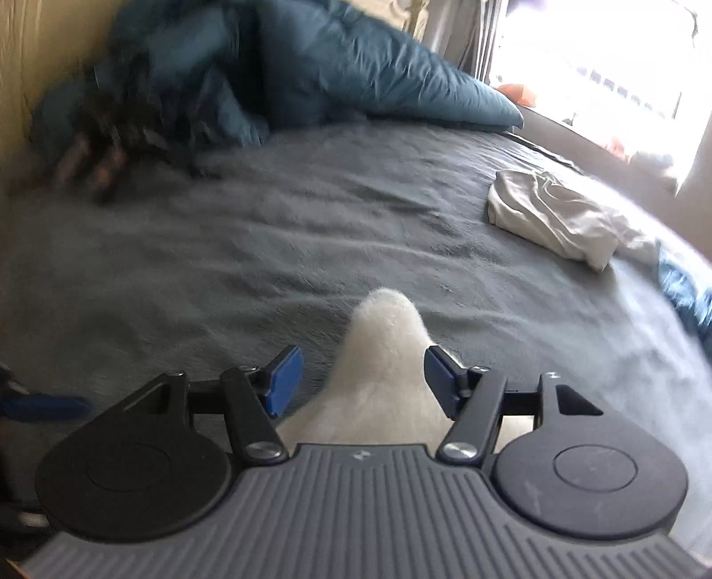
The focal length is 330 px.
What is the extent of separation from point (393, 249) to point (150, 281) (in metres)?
0.26

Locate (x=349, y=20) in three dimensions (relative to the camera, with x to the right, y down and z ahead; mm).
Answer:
(-29, -686, 683)

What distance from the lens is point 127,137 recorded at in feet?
1.07

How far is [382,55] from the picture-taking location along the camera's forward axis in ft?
2.23

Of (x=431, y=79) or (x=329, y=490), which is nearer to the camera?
(x=329, y=490)

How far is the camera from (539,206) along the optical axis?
1.692 ft

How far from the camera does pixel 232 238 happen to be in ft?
1.09

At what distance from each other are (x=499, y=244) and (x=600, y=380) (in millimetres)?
239

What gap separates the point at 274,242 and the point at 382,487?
12.45 inches

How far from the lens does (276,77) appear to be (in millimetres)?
561

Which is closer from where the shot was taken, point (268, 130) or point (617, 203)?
point (268, 130)

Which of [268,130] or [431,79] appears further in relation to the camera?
[431,79]

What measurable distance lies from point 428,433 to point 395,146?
2.212 feet

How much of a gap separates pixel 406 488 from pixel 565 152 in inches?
85.30

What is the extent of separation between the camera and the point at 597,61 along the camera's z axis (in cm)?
162.5

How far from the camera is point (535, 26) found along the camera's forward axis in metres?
1.58

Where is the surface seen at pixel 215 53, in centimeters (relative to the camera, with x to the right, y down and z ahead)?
(-28.3, -44.0, 49.0)

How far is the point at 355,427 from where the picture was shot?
5.11 inches

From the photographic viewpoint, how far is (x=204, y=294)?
261 millimetres

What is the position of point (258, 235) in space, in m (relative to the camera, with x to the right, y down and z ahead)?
(-0.111, -0.046, 0.344)

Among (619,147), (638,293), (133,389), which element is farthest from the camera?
(619,147)

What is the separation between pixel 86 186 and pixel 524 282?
0.62m

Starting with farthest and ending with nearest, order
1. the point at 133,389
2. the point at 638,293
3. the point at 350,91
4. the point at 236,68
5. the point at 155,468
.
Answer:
the point at 350,91
the point at 236,68
the point at 638,293
the point at 133,389
the point at 155,468
